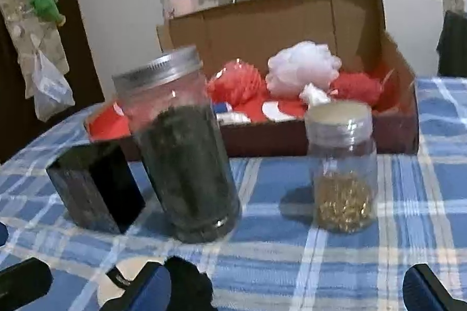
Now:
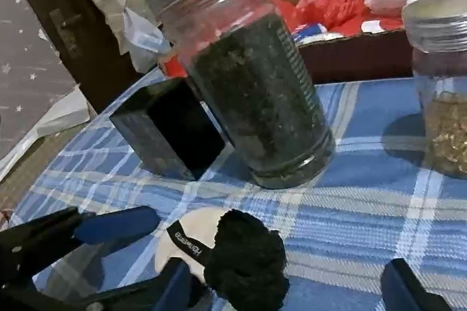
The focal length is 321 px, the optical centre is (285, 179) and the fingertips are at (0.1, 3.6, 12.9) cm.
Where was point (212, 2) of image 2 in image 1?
[168, 93]
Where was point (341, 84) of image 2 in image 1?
[245, 159]
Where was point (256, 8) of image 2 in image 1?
[198, 101]
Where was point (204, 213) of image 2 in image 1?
[138, 261]
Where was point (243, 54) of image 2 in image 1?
[185, 136]
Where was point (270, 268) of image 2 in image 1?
[204, 300]
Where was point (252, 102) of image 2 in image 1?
[187, 173]
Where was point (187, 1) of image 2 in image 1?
[151, 90]
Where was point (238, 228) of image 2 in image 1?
[179, 269]
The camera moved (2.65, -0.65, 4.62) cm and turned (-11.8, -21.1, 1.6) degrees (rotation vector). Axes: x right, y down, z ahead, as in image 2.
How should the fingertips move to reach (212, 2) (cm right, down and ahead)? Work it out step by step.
Match in image 1: (168, 93)
Lens distortion: large, but it has little effect on this depth
Corrected for the turn = (168, 93) rotated by (11.8, 21.1, -1.6) degrees = (284, 27)
Parallax in x = 284 − 212 = 72 px
Pixels from centre = 284 − 285 = -1 px
Depth = (focal length × move right − pixels from centre × move ahead) ÷ parallax = (321 × 2.65 − (-1) × 4.62) ÷ 72 = (850.65 − (-4.62)) ÷ 72 = 855.27 ÷ 72 = 11.9 cm
Right of the camera ≈ -3.1 cm
Down from the camera ≈ -7.5 cm
Offset = (right, down, depth) − fingertips = (-3.1, -7.5, 11.9) − (0.1, 3.6, 12.9) = (-3.2, -11.1, -1.0) cm
Between the fingers? no
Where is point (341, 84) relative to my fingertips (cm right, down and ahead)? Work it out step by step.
Match in image 1: (245, 159)
Lens distortion: too large to triangulate
Depth by eye ≈ 23.2 cm
Right of the camera ≈ 4.2 cm
Down from the camera ≈ -7.2 cm
Offset = (right, down, depth) − fingertips = (4.2, -7.2, 23.2) − (0.1, 3.6, 12.9) = (4.1, -10.8, 10.3) cm
Between the fingers? no
